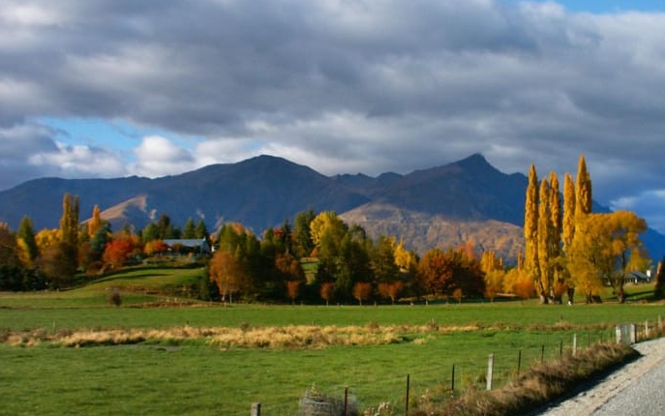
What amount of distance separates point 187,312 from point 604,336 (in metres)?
52.1

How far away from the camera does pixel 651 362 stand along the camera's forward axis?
23371mm

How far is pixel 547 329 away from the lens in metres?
47.6

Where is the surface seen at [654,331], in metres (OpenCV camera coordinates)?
(18.86, 7.25, 37.66)

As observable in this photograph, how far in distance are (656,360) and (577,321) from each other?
31694 mm

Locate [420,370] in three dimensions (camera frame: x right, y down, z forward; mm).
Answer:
(3475, 6380, 25943)

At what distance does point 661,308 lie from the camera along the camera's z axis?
74209 millimetres

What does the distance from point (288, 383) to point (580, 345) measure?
1439 centimetres

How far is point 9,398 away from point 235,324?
37670 mm

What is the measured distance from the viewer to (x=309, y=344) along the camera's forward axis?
40.7m

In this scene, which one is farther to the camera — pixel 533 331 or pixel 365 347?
pixel 533 331

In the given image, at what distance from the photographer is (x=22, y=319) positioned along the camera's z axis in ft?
195

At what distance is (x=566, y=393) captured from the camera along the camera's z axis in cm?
1744

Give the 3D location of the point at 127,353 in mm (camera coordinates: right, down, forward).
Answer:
(-10882, 7780, 36356)

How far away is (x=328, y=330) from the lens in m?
48.4

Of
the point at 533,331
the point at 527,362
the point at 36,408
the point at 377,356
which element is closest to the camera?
the point at 36,408

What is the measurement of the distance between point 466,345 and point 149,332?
23126mm

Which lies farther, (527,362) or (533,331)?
(533,331)

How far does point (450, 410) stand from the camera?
13.4m

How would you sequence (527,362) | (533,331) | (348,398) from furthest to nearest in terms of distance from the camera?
(533,331), (527,362), (348,398)

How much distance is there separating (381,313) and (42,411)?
6074 centimetres

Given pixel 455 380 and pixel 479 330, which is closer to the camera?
pixel 455 380

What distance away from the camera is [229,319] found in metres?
65.7
